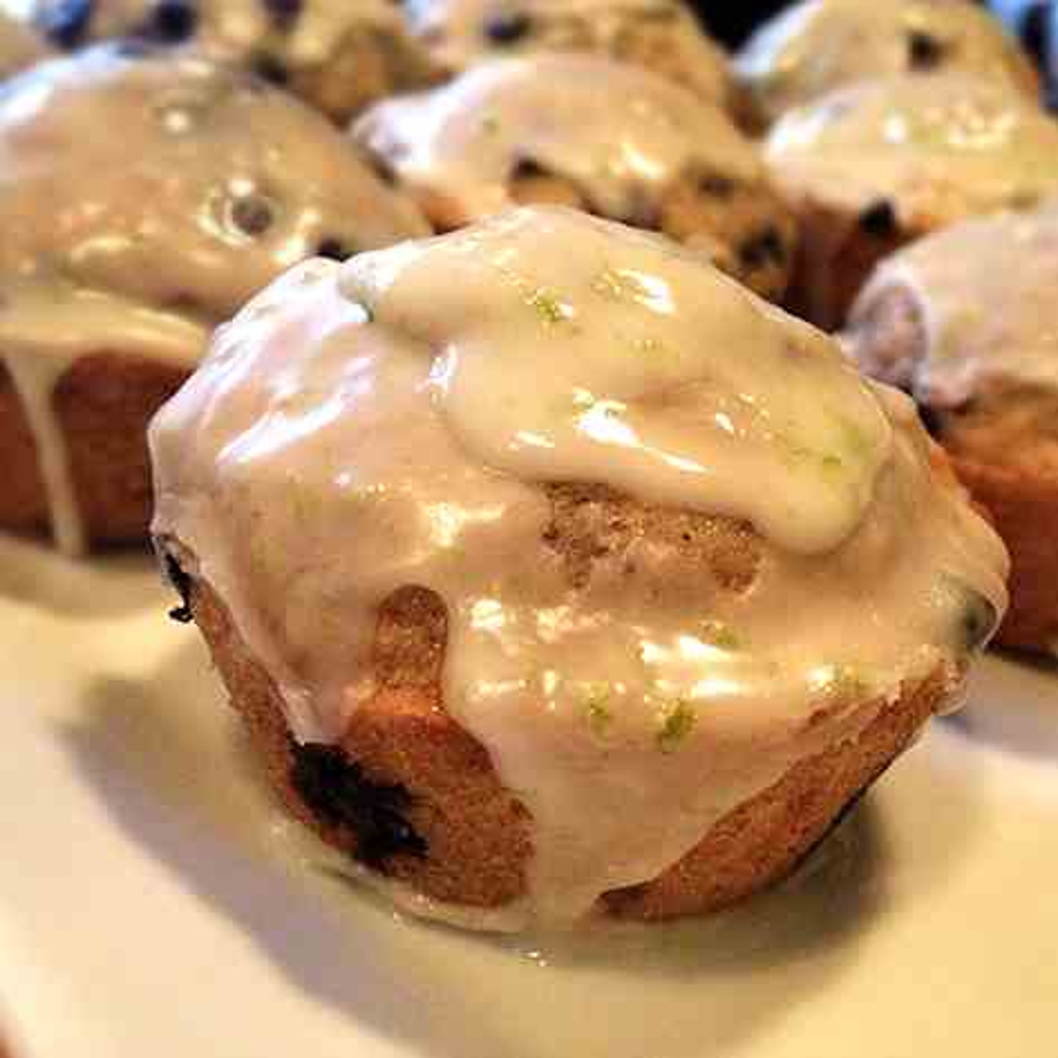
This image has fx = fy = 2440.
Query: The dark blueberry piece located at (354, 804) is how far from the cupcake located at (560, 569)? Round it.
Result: About 0.03 meters
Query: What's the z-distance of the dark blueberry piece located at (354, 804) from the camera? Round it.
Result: About 0.20 meters
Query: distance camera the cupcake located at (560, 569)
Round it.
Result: About 0.19 meters
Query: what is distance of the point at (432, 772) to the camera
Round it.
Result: About 0.20 meters
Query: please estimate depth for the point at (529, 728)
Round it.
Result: About 0.19 meters
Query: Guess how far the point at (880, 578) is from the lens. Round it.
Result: About 0.20 meters
